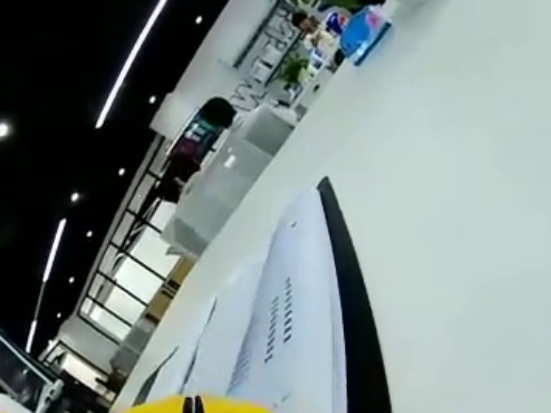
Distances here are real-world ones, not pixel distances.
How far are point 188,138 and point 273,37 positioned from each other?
257.0cm

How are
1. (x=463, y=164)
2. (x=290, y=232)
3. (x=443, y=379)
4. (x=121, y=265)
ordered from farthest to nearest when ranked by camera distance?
(x=121, y=265) > (x=290, y=232) > (x=463, y=164) > (x=443, y=379)

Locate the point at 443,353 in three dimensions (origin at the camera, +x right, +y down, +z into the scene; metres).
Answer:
(0.056, 0.042, 0.086)

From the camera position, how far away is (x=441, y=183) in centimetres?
14.9

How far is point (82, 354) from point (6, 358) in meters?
5.33

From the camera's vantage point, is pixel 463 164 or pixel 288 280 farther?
pixel 288 280

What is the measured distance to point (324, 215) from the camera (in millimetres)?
281

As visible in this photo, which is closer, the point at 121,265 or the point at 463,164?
the point at 463,164

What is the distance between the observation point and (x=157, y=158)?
17.938 ft

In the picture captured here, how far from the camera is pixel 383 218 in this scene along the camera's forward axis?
0.18 metres

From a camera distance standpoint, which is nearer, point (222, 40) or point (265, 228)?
point (265, 228)

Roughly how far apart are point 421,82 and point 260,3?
17.434ft

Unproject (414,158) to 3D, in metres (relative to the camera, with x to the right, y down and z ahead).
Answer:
(0.089, -0.032, 0.193)

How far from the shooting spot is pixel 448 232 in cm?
12.4

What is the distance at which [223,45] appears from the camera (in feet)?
15.65

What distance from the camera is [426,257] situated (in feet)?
0.42

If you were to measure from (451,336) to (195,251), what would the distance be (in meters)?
1.98

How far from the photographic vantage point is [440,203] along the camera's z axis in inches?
5.55

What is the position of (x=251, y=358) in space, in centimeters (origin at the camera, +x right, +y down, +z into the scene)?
(-1.2, 9.6, 19.2)

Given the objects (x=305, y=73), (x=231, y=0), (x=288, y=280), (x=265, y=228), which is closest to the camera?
(x=288, y=280)

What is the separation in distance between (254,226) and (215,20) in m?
5.27

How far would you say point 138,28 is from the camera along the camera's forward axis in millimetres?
3305

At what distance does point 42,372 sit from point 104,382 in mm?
5580
